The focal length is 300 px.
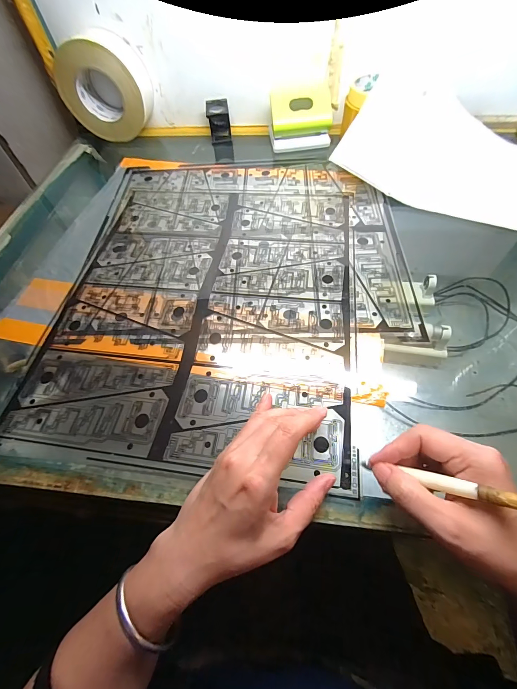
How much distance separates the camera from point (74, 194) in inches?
23.70

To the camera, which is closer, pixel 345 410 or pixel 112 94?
pixel 345 410

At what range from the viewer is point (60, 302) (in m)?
0.38

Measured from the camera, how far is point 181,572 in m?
0.20

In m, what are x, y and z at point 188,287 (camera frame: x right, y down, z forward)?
(-0.086, -0.070, 0.374)

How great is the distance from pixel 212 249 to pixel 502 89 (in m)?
0.57

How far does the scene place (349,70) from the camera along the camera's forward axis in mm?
509

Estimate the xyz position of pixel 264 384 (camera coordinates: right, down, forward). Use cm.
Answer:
(0.6, 3.9, 29.9)

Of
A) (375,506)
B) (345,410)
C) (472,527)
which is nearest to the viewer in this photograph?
(472,527)

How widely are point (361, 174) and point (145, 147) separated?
0.45 meters

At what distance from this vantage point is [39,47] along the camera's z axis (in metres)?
0.49

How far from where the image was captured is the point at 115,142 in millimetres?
592

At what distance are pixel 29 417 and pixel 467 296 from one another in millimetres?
652

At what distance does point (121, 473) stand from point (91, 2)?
2.237 feet

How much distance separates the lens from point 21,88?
2.090 ft

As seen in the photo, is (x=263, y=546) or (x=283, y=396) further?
(x=283, y=396)

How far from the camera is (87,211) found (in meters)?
0.47

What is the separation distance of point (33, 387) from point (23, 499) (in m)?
1.05

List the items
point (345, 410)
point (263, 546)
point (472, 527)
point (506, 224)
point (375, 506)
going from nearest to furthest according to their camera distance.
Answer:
1. point (472, 527)
2. point (263, 546)
3. point (375, 506)
4. point (345, 410)
5. point (506, 224)

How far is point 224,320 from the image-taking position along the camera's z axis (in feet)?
1.12

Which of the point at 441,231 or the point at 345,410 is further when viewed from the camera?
the point at 441,231

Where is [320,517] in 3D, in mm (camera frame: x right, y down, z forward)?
(49, 138, 243)

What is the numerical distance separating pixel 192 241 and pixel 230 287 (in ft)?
0.35
